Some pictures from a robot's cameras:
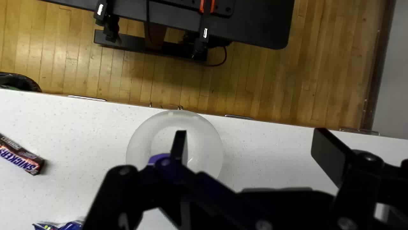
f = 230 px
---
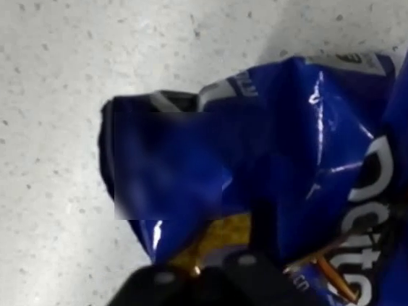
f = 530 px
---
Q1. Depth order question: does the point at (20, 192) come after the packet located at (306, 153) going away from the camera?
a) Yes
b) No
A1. a

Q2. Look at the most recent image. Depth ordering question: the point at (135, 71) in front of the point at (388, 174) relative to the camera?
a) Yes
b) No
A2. b

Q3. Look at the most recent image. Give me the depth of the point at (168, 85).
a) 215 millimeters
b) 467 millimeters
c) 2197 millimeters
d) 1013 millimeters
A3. a

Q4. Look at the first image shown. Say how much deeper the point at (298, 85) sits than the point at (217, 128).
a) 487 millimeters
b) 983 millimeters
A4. b

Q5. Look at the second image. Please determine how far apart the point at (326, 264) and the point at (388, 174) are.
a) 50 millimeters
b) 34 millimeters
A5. b

